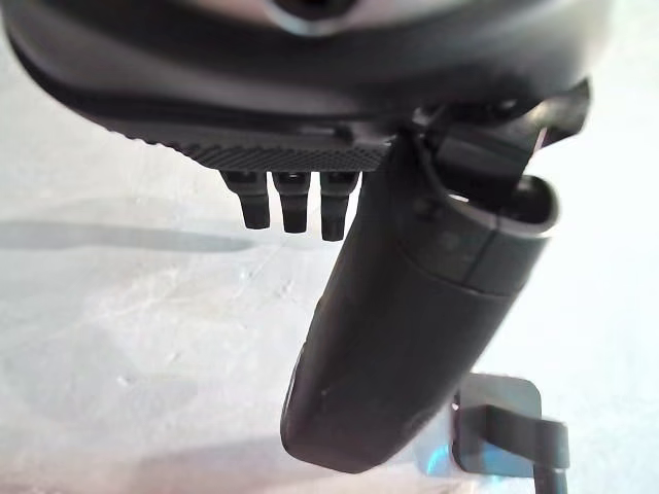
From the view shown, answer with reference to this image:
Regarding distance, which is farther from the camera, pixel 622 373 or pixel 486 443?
pixel 622 373

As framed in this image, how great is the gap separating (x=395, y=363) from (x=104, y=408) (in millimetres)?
210

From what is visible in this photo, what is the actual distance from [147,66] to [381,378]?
7.1 centimetres

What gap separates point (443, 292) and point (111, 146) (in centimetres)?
28.9

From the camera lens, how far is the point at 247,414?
0.201 meters

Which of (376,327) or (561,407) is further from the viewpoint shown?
(561,407)

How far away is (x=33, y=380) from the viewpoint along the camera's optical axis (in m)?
0.190

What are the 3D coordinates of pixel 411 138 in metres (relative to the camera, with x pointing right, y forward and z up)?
(0.014, 0.054, 0.021)

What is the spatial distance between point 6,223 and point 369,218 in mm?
285

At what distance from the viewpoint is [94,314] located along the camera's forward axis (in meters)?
0.207

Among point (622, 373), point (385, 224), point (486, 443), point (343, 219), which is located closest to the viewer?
point (385, 224)

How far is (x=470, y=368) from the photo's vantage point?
66mm

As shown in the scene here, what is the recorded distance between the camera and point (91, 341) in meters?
0.201

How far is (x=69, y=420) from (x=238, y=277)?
5.13 inches

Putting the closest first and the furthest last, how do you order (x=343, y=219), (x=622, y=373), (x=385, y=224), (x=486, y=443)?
(x=385, y=224) < (x=343, y=219) < (x=486, y=443) < (x=622, y=373)

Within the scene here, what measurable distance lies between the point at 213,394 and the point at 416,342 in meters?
0.184

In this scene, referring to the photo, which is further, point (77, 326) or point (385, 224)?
point (77, 326)

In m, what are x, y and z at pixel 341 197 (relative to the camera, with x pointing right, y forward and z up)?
(0.006, 0.145, 0.029)

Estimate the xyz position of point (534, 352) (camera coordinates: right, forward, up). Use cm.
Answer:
(16.0, 24.0, -7.3)

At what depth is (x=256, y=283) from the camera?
0.751 ft

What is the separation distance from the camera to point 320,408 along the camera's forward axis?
0.082 metres

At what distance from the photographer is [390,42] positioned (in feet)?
0.134

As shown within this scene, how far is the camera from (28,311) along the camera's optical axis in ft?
0.661
